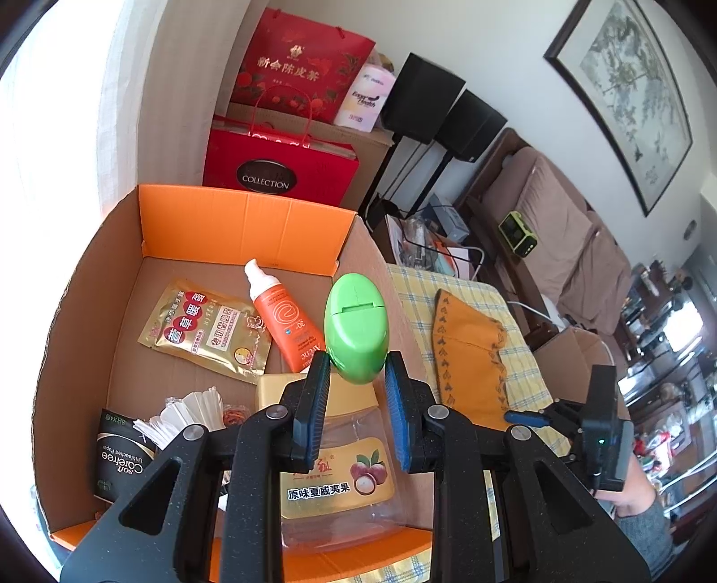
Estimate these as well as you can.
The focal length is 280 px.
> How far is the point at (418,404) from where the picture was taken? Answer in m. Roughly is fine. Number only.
0.08
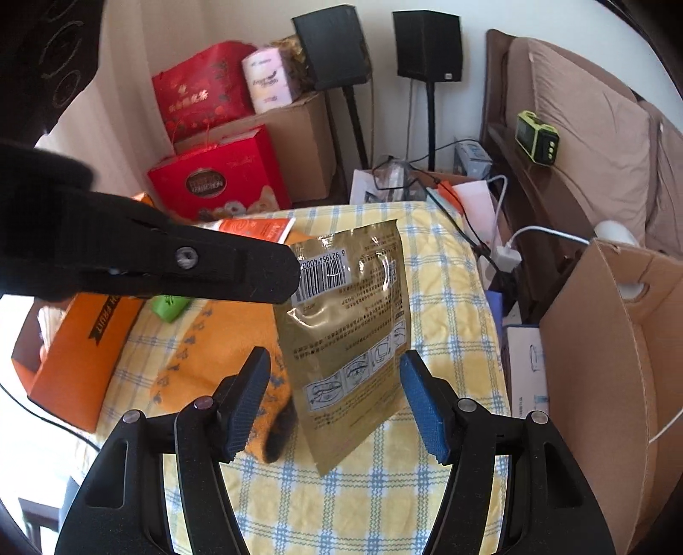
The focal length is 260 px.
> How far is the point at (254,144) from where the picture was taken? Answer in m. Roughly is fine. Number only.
0.45
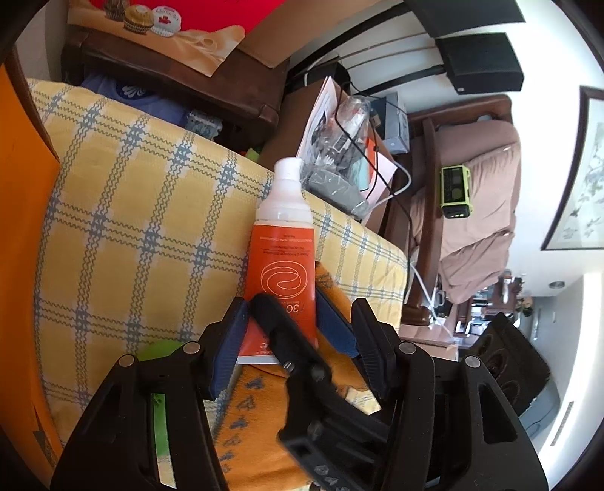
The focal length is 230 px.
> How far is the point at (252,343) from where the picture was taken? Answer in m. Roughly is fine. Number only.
0.12
